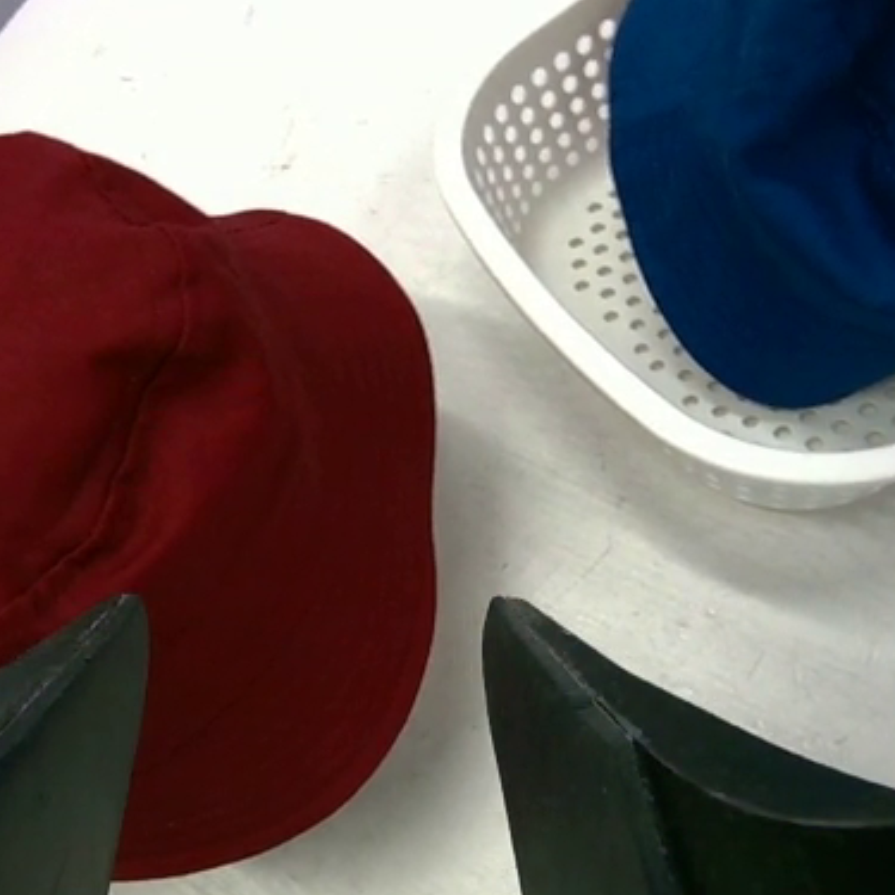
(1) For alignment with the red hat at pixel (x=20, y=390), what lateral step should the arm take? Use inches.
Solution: Best guess: 2.4 in left.
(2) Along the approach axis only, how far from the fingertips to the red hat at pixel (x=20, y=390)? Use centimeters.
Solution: About 6.5 cm, forward only.
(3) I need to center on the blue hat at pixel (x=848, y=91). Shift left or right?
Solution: From what I can see, right.
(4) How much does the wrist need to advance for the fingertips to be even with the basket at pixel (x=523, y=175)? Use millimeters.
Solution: 294 mm along the approach axis.
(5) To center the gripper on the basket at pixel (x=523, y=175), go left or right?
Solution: Hmm, right.
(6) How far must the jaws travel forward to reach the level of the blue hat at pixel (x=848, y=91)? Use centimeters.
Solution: Approximately 16.2 cm.
